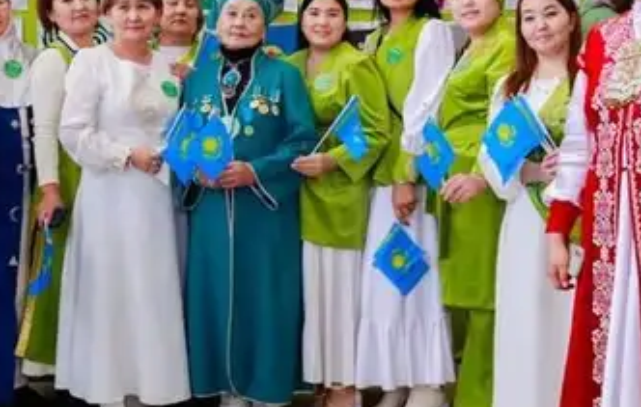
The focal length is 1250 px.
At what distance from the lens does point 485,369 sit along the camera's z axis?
3.98 meters

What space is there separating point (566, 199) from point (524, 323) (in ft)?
2.25

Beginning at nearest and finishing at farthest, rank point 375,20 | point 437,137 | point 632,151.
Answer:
point 632,151 → point 437,137 → point 375,20

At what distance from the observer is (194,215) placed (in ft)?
13.2

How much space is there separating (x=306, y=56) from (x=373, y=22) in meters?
0.99

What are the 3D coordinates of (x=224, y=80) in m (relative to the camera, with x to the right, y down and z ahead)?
(-0.31, -0.39, 3.97)

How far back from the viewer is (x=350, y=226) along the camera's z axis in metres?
4.10

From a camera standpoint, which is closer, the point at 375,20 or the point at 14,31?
the point at 14,31

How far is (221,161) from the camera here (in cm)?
383

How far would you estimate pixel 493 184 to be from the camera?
3621 millimetres

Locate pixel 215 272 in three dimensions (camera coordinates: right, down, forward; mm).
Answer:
(-335, 221, 3980)

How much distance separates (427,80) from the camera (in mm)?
3971

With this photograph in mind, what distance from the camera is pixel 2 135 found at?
406cm

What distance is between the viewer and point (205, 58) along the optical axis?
4.01m

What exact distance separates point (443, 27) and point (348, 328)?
1028mm

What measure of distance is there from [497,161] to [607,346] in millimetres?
805

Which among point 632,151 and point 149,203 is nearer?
point 632,151

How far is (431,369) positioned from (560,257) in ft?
4.06

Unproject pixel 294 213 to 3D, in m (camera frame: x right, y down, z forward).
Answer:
(-0.09, 0.03, 4.06)

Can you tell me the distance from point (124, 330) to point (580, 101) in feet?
5.43

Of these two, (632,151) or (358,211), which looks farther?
(358,211)

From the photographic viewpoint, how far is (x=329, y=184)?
4.06 m

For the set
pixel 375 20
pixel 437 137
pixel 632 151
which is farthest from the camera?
pixel 375 20
